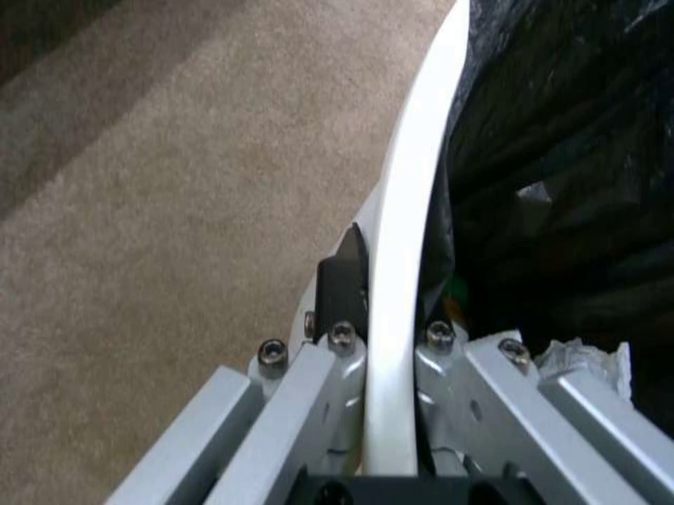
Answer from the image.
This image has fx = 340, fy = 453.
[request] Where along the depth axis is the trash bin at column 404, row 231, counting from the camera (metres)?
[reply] 0.084 m.
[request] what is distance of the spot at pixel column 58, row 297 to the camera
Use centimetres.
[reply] I'd estimate 35.2 cm.
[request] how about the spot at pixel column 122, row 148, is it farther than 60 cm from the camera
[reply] No.
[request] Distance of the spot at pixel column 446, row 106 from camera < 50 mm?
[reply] No.
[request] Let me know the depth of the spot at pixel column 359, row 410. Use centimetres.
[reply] Close to 8.7 cm.
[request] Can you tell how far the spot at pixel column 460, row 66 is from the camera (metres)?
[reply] I'd estimate 0.099 m.
